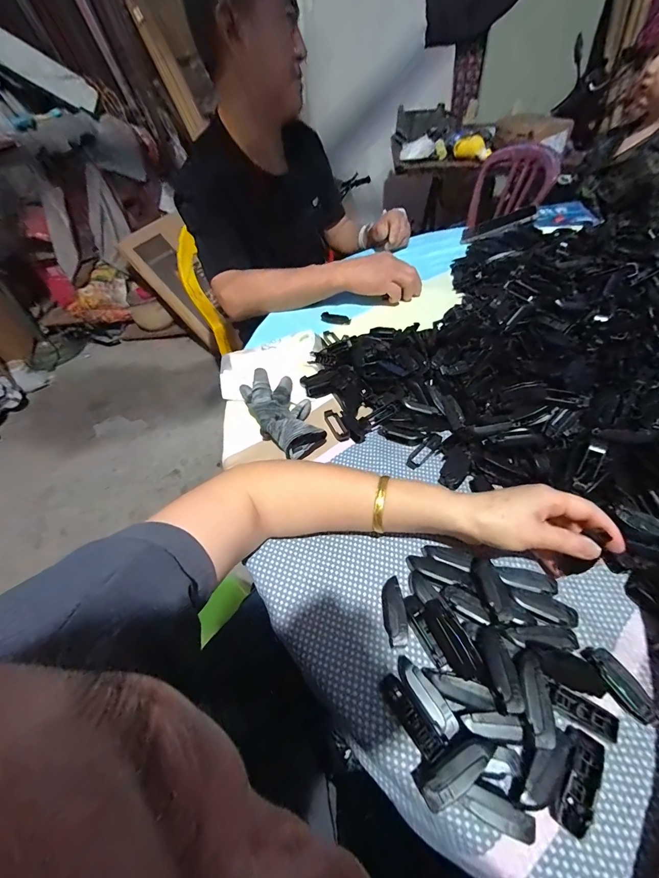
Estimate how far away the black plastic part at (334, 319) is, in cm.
62.0
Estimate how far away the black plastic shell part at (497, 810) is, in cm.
21.7
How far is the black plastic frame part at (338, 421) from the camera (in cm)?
44.1
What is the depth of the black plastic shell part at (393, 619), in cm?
29.8
